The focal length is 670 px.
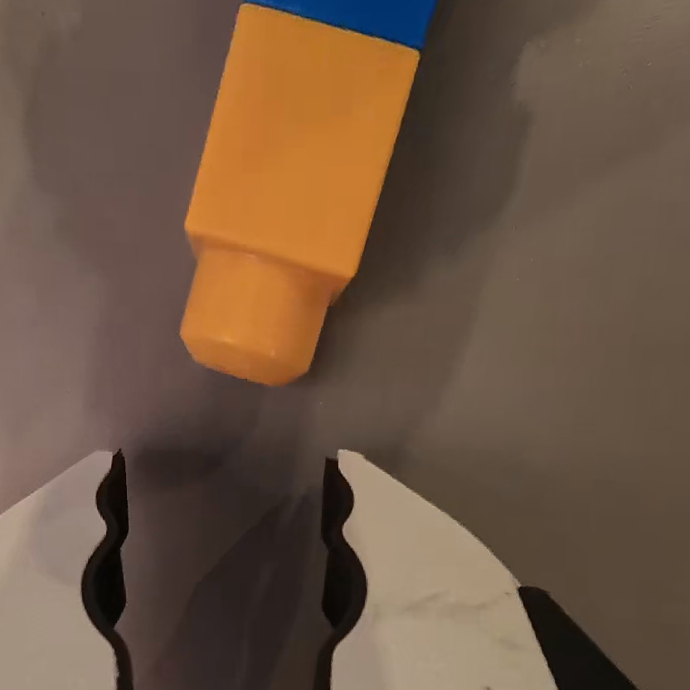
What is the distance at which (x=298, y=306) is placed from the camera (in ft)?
0.418

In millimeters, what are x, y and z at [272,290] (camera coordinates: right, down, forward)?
(-14, -8, 125)

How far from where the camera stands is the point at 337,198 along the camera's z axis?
0.127 m

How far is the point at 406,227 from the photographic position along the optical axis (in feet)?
0.525

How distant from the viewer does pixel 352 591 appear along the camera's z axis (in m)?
0.092

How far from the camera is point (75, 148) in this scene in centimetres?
15.1

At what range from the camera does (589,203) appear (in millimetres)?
167

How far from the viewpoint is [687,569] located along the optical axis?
0.161 metres

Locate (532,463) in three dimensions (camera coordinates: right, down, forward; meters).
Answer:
(0.041, 0.029, 0.159)

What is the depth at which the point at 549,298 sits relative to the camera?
163 mm

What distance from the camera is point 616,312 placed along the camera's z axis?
165 millimetres
